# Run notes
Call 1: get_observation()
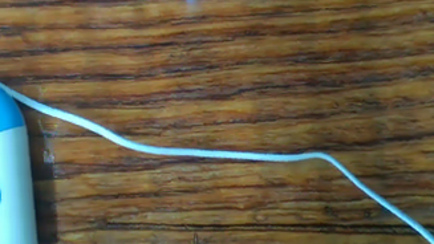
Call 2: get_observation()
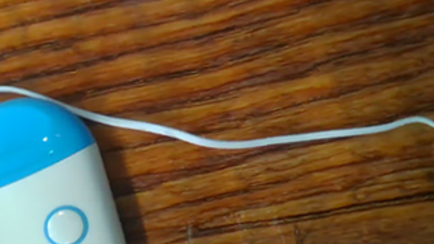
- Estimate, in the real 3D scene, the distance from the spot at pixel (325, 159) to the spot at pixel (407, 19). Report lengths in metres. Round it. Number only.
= 0.11
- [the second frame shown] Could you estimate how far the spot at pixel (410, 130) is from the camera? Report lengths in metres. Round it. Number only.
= 0.39
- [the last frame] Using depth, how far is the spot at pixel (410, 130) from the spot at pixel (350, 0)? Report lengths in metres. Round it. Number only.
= 0.09
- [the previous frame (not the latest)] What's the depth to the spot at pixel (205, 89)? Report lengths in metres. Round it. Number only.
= 0.42
